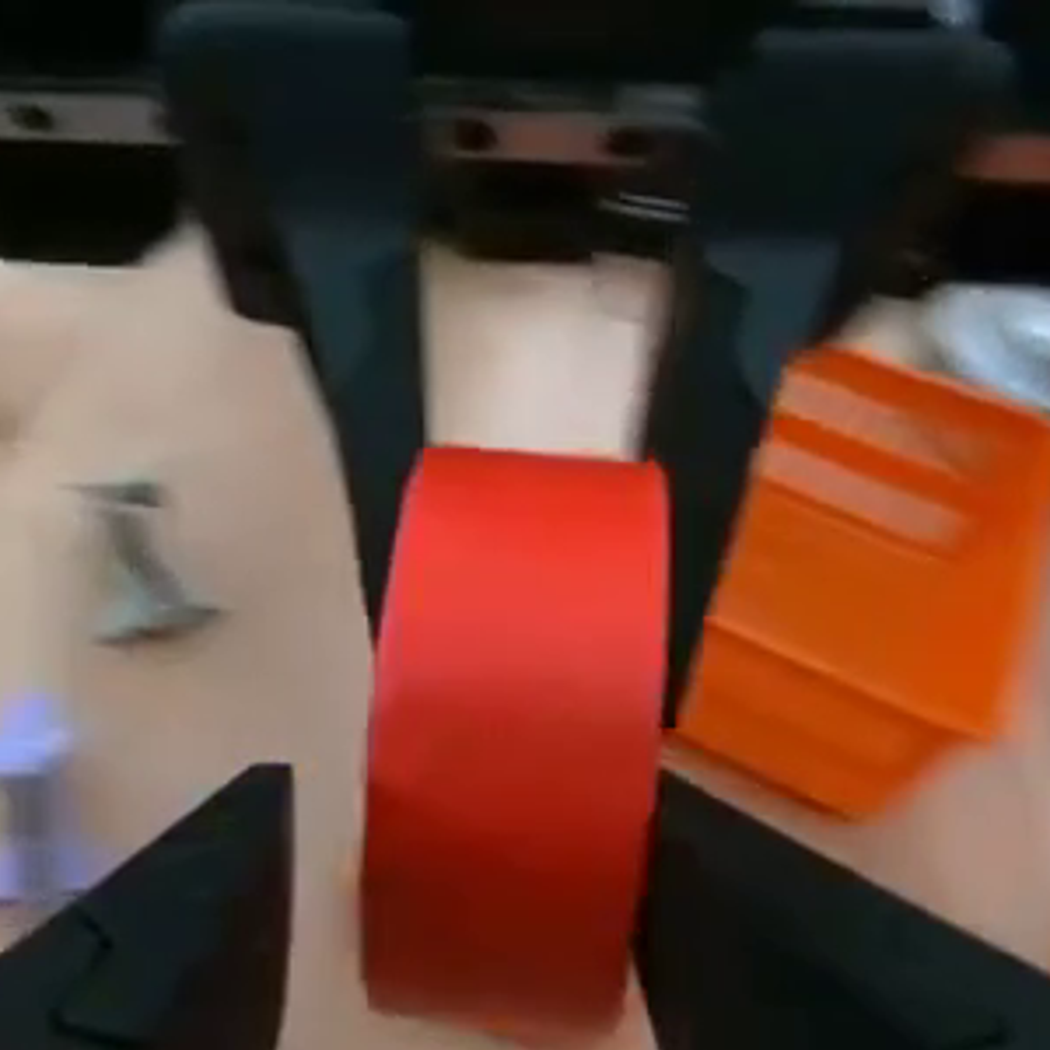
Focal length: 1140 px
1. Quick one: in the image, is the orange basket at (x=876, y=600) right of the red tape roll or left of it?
Right.
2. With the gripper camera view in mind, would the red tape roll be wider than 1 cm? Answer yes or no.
Yes.
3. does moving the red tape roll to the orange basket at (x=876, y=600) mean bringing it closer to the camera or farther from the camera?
Farther.
